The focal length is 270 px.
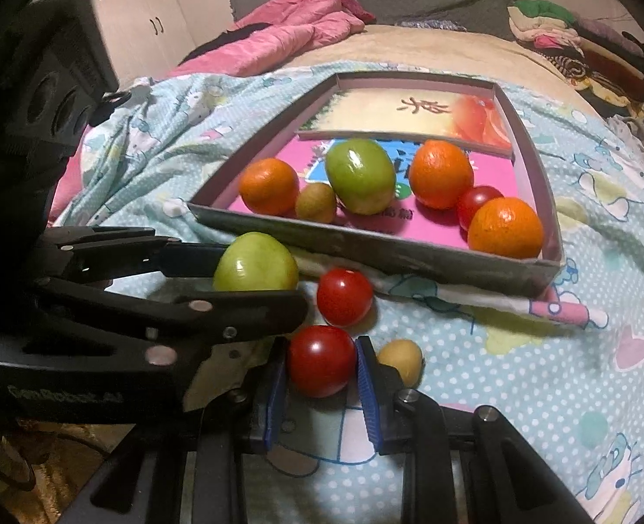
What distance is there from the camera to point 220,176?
0.192 metres

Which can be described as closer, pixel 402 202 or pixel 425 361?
pixel 425 361

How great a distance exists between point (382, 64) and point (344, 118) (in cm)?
23.9

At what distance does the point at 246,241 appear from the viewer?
0.406 feet

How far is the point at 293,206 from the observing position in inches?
6.82

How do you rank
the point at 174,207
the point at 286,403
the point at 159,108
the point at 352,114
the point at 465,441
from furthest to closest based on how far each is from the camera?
the point at 159,108 > the point at 352,114 > the point at 174,207 > the point at 286,403 > the point at 465,441

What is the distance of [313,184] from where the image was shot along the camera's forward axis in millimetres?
152

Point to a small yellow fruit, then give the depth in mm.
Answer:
(399,359), 103 mm

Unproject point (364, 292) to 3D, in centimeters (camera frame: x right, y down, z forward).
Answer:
(2.0, 1.4, 12.3)

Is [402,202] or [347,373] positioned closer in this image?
[347,373]

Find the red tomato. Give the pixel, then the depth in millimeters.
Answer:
(322, 359), 98 millimeters

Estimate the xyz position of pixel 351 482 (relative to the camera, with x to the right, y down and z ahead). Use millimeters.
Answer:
(13, 93, 85)

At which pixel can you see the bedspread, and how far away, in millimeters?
(523, 362), 93 millimeters

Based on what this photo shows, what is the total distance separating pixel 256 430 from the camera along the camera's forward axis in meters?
0.064

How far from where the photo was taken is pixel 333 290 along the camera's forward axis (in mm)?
125

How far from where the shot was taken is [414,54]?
47.2cm

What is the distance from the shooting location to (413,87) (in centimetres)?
27.6

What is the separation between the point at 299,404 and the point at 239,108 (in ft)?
1.332

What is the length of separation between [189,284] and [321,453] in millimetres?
130

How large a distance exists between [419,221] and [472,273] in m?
0.055
